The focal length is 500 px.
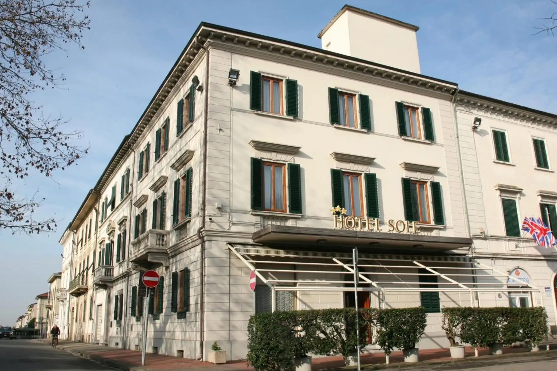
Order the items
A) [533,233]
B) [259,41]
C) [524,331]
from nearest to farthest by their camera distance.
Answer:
[524,331], [259,41], [533,233]

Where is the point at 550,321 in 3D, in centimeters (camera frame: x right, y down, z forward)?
(1288, 643, 2336)

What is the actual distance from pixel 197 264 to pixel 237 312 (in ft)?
7.35

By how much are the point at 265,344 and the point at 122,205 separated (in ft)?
73.8

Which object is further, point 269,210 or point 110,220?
point 110,220

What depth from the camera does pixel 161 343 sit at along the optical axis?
21.3 m

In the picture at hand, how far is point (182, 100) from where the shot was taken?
22.6 m

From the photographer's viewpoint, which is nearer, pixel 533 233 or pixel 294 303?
pixel 294 303

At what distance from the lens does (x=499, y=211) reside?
23684 mm

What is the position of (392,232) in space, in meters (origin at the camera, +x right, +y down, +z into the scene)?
(4.58, 1.87, 19.93)

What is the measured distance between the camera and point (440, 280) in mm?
21105

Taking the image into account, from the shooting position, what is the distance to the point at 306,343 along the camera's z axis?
1288cm

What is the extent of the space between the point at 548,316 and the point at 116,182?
92.8 feet

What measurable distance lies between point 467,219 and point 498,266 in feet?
8.77

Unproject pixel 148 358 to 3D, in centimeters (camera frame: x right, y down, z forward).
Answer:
(-502, 669, 1914)

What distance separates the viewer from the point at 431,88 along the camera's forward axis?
23.7 meters

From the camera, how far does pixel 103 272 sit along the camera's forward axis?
3350 cm

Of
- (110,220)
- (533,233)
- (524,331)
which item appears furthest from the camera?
(110,220)

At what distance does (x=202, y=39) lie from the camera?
19.5 metres

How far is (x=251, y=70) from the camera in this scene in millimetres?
19820

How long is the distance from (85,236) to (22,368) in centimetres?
3511

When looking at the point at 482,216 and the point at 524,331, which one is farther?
the point at 482,216

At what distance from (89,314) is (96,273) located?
7.82 meters
